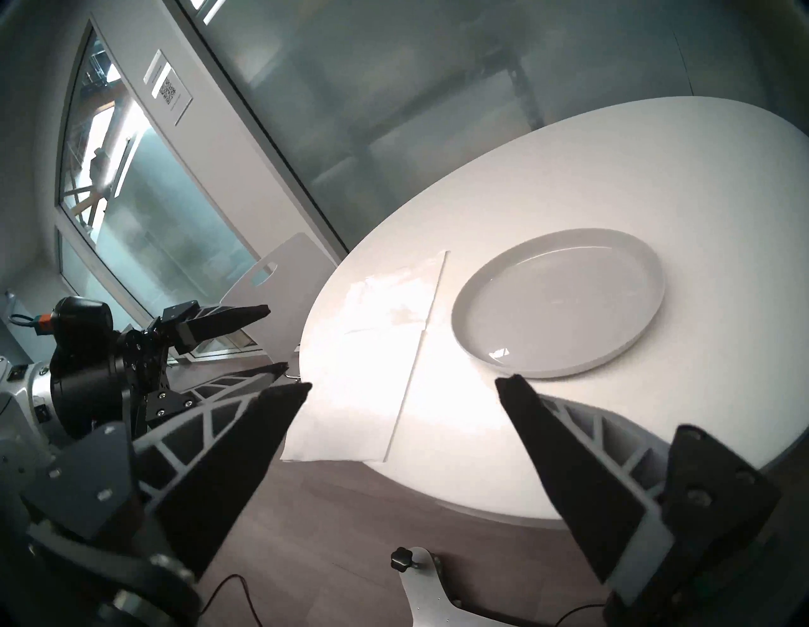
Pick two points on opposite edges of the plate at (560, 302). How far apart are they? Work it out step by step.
Physical size ≈ 18.0 cm
Edges: (454, 335), (664, 274)
Apparent size = √((664 − 454)² + (335 − 274)²) = 219 px
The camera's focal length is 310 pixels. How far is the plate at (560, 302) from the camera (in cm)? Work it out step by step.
Depth = focal length × physical size / apparent size = 310 × 18.0 / 219 = 25.5 cm
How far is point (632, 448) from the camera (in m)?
0.062
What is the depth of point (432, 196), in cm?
76.4
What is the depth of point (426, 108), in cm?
92.7
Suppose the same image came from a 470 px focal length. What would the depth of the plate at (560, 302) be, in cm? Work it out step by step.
Depth = focal length × physical size / apparent size = 470 × 18.0 / 219 = 38.6 cm
